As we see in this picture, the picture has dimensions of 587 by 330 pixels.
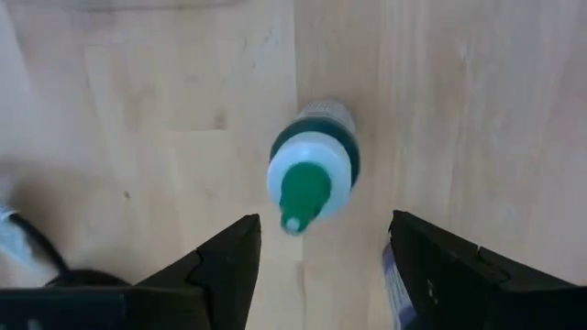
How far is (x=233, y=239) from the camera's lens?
81mm

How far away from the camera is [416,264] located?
0.282ft

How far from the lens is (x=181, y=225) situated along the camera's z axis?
0.227m

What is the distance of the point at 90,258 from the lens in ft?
0.829

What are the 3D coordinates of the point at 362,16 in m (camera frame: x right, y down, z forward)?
(0.036, -0.082, 0.159)

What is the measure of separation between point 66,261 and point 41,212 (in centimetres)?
4.9

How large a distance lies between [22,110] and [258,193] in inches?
7.09

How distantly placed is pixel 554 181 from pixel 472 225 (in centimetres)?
5.4

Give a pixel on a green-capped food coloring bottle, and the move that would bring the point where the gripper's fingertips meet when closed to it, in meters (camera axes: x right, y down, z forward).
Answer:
[312, 179], offset (-0.005, -0.016, -0.015)

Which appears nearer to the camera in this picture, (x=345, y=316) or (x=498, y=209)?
(x=498, y=209)

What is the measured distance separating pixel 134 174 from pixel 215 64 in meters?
0.104

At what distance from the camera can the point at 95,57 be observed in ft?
0.619

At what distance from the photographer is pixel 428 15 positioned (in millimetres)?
156

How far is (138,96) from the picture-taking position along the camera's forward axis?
0.194 metres

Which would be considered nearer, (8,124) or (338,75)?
(338,75)

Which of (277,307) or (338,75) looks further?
(277,307)

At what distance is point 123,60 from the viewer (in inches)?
7.36

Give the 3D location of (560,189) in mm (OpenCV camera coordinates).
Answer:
(167, 13, 185)
